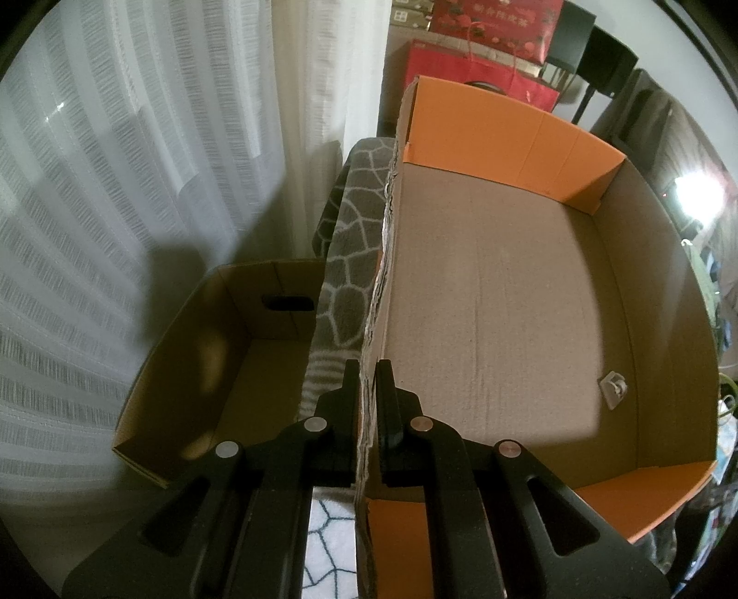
- how far away is the spot at (512, 96) from the camera in this shot
- 416 mm.
- What's the depth to the spot at (461, 132)?
- 214 mm.
- The spot at (280, 244) closer than 900 mm to the lens? True or false?
- True.
- From the camera, how far is the spot at (205, 202)?
- 289 mm.
- Verify: the spot at (200, 167) has smaller depth from the camera than the spot at (288, 369). True or false?
- True.
- depth from camera for the spot at (396, 93)
- 476 mm.
